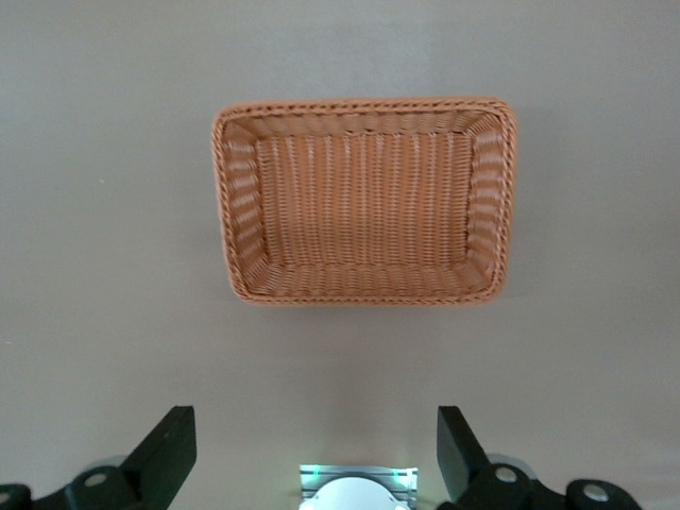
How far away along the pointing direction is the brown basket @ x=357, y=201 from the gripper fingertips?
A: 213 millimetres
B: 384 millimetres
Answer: B
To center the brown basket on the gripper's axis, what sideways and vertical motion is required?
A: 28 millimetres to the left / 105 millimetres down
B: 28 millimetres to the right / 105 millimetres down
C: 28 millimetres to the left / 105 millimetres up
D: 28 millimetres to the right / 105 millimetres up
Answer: D
